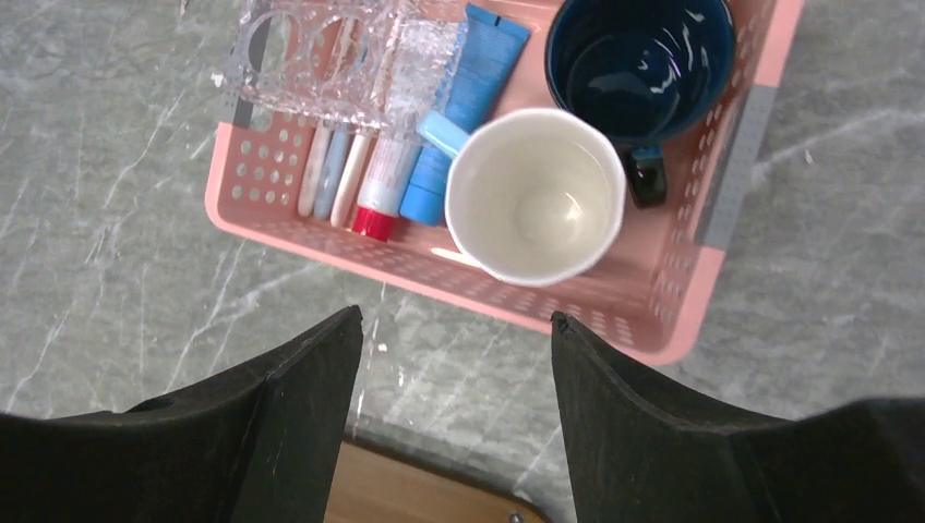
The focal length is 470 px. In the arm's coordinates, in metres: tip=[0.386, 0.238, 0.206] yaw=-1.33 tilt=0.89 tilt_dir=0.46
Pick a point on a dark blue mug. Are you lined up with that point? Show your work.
Dark blue mug: pixel (640, 55)
Where the gripper would land if lowered vertically: (532, 284)
Error right in the picture ≈ 0.069 m
Error up in the picture ≈ 0.147 m
Picture right, in the arm's axes = (cos(yaw), sin(yaw)) = (cos(-1.33), sin(-1.33)) = (0.238, -0.971)
Picture up, in the arm's axes = (-sin(yaw), cos(yaw)) = (0.971, 0.238)
Move = error right * picture right + error up * picture up = 0.069 * (0.238, -0.971) + 0.147 * (0.971, 0.238) = (0.159, -0.032) m
New position = tip + move = (0.386, 0.238) + (0.159, -0.032) = (0.545, 0.206) m
Length of the move = sqrt(0.159^2 + (-0.032)^2) = 0.162 m
Lined up (within 0.02 m)? 0.162 >= 0.02, so no
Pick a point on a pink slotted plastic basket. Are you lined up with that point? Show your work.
Pink slotted plastic basket: pixel (637, 299)
Where the gripper would land if lowered vertically: (532, 284)
Error right in the picture ≈ 0.068 m
Error up in the picture ≈ -0.009 m
Picture right, in the arm's axes = (cos(yaw), sin(yaw)) = (cos(-1.33), sin(-1.33)) = (0.238, -0.971)
Picture up, in the arm's axes = (-sin(yaw), cos(yaw)) = (0.971, 0.238)
Move = error right * picture right + error up * picture up = 0.068 * (0.238, -0.971) + (-0.009) * (0.971, 0.238) = (0.007, -0.068) m
New position = tip + move = (0.386, 0.238) + (0.007, -0.068) = (0.393, 0.170) m
Length of the move = sqrt(0.007^2 + (-0.068)^2) = 0.068 m
Lined up (within 0.02 m)? 0.068 >= 0.02, so no
